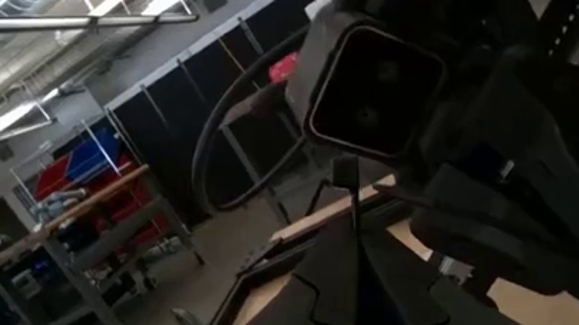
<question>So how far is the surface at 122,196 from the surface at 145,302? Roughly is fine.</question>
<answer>0.9 m</answer>
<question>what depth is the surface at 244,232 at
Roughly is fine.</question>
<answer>3.9 m</answer>
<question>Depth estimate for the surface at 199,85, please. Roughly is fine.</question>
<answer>4.4 m</answer>
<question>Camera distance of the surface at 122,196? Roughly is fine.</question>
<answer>3.8 m</answer>
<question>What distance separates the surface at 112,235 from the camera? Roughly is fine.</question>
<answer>3.5 m</answer>
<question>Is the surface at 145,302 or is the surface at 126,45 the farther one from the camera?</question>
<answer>The surface at 126,45</answer>
